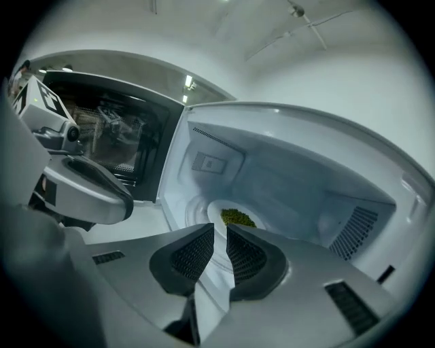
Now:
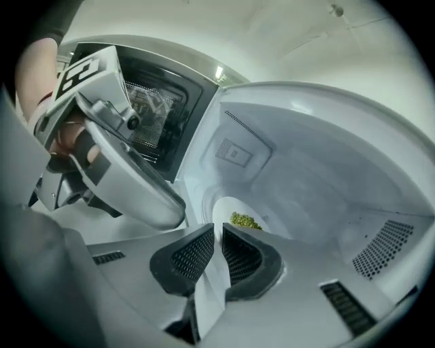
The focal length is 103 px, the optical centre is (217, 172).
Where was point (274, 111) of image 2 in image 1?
[232, 129]
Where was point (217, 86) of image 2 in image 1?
[183, 106]
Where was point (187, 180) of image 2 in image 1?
[167, 197]
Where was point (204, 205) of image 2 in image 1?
[188, 218]
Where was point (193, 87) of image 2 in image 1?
[159, 109]
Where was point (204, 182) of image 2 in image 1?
[185, 196]
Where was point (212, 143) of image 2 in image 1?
[186, 158]
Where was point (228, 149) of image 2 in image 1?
[202, 161]
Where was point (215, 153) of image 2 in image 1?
[191, 167]
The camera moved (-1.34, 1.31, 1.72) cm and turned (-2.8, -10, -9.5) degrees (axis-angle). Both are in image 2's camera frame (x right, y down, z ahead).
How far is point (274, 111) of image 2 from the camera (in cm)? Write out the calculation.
In image 1: (232, 129)
Lens distortion: too large to triangulate
Depth ≈ 8.8 cm
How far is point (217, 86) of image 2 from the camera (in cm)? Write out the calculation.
In image 1: (183, 106)
Lens distortion: too large to triangulate
Depth ≈ 16.2 cm
